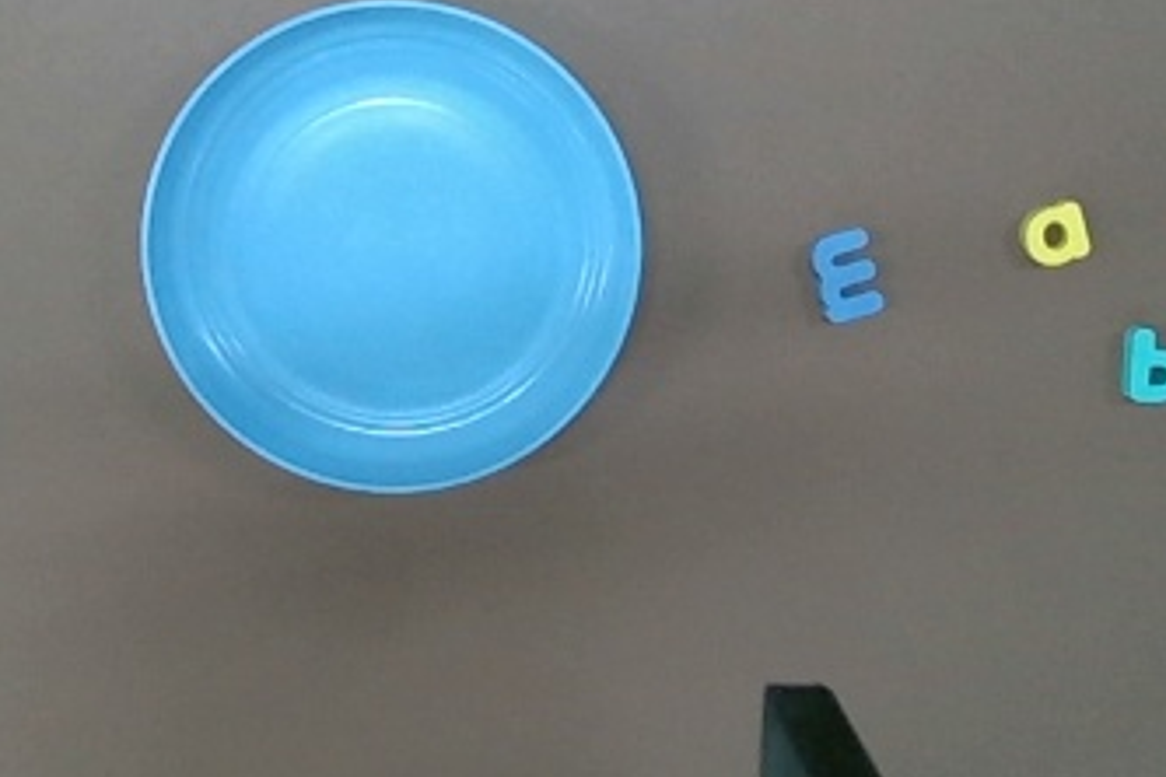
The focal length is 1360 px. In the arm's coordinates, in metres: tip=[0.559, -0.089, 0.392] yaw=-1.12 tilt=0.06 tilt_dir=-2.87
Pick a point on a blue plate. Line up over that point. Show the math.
Blue plate: pixel (390, 197)
Spot straight below the gripper: (437, 215)
Error right in the picture ~ -0.018 m
Error up in the picture ~ 0.008 m
Picture right, in the arm's axes = (cos(yaw), sin(yaw)) = (cos(-1.12), sin(-1.12)) = (0.436, -0.900)
Picture up, in the arm's axes = (-sin(yaw), cos(yaw)) = (0.900, 0.436)
Move = error right * picture right + error up * picture up = -0.018 * (0.436, -0.900) + 0.008 * (0.900, 0.436) = (-0.001, 0.020) m
Goal = tip + move = (0.559, -0.089) + (-0.001, 0.020) = (0.558, -0.069) m
Length of the move = sqrt((-0.001)**2 + 0.020**2) = 0.02002 m
Already lined up (within 0.02 m)? 0.02002 >= 0.02, so no
